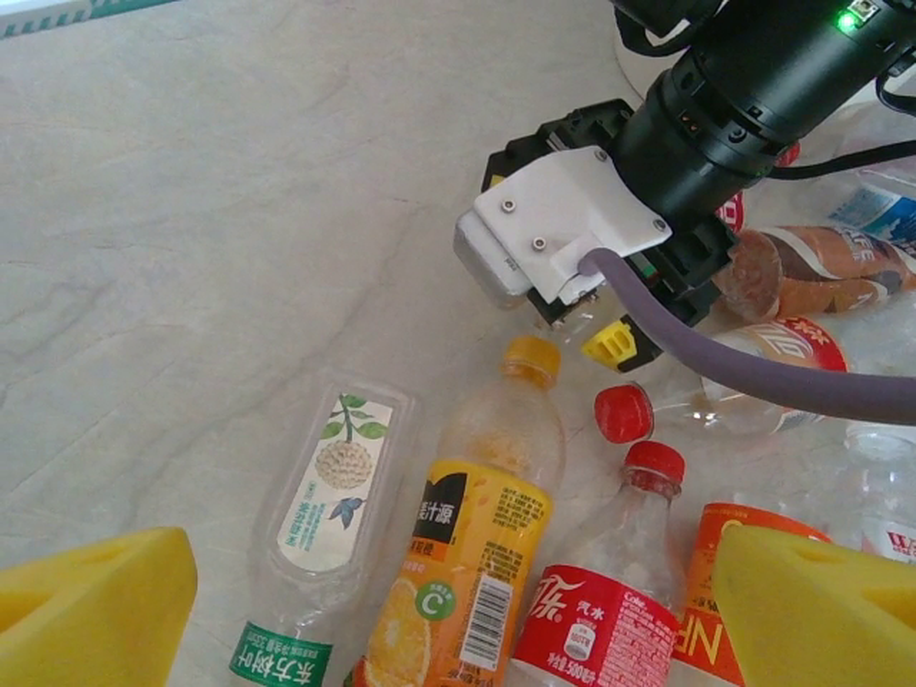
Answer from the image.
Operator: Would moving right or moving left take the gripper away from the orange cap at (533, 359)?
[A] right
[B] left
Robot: [B] left
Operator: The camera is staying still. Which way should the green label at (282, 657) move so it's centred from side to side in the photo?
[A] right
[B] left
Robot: [A] right
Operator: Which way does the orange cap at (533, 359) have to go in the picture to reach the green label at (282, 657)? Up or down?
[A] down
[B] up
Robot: [A] down
